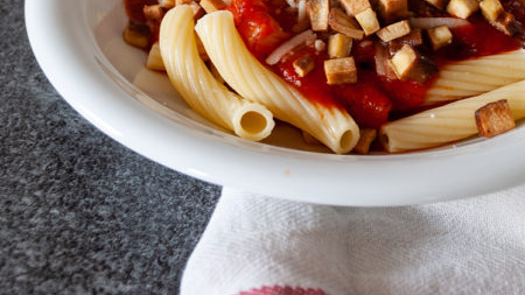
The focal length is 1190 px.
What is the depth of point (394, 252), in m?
0.384
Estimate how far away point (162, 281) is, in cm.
37.4
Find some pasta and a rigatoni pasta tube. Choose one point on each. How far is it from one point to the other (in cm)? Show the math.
Pasta: pixel (352, 9), depth ≈ 40.9 cm
Rigatoni pasta tube: pixel (272, 85), depth ≈ 40.8 cm
Offset across the image ≈ 3.8 cm
Depth offset = 40.9 − 40.8 = 0.1 cm
Total distance = √(offset across the image² + depth offset²) = √(3.8² + 0.1²) = 3.8 cm
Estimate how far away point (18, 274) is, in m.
0.375
